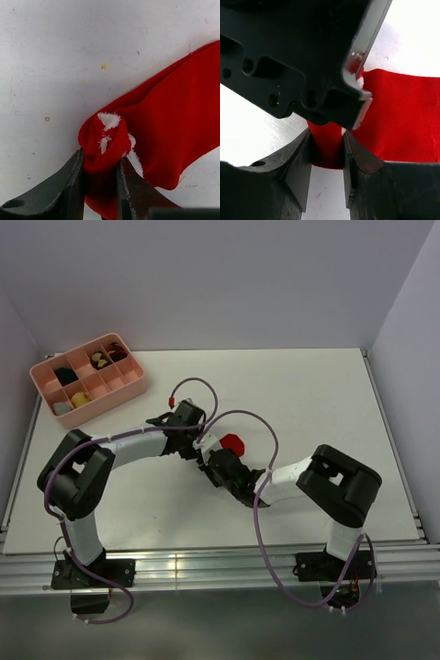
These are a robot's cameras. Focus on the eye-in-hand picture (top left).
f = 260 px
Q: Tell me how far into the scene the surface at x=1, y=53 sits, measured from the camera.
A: 12.6cm
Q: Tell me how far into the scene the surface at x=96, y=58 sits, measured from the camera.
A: 14.4cm
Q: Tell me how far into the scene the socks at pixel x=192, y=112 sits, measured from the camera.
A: 17.2cm
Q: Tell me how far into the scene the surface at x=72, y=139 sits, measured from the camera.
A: 15.6cm
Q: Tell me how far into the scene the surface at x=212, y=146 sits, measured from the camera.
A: 19.2cm
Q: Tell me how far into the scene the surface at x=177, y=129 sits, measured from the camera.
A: 17.0cm
